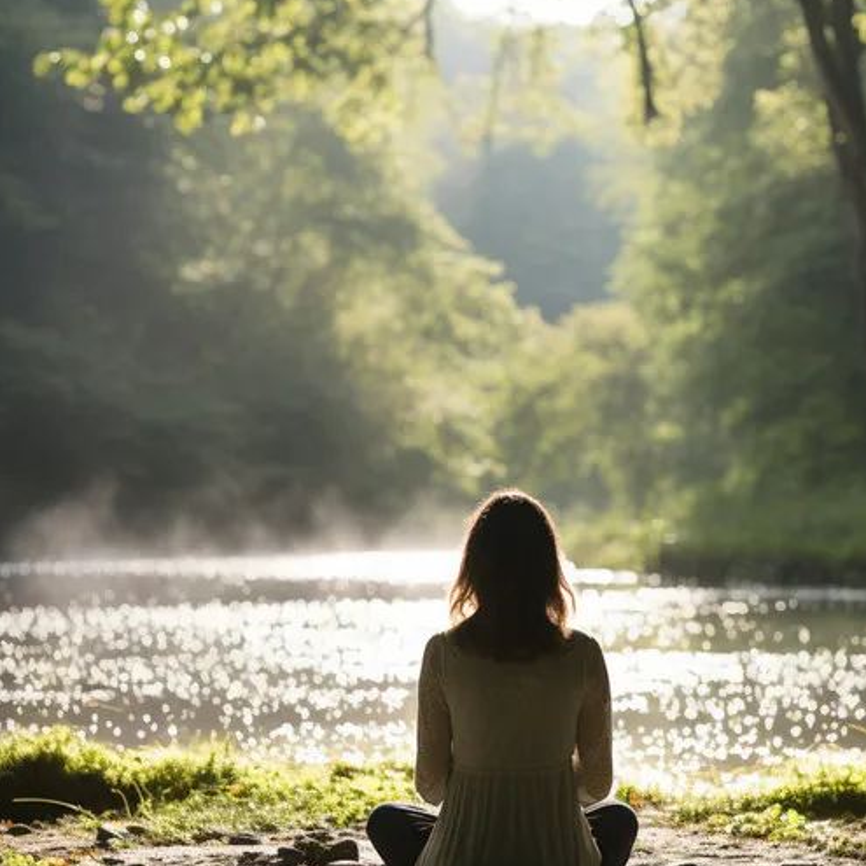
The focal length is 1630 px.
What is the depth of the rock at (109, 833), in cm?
671.7
